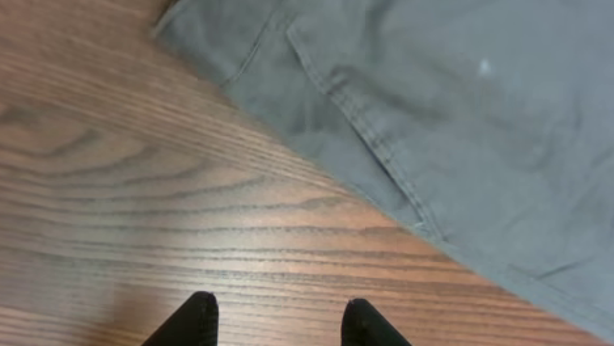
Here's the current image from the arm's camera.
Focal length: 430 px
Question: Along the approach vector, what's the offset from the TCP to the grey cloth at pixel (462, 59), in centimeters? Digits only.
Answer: 16.4

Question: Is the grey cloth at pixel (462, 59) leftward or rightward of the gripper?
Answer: right

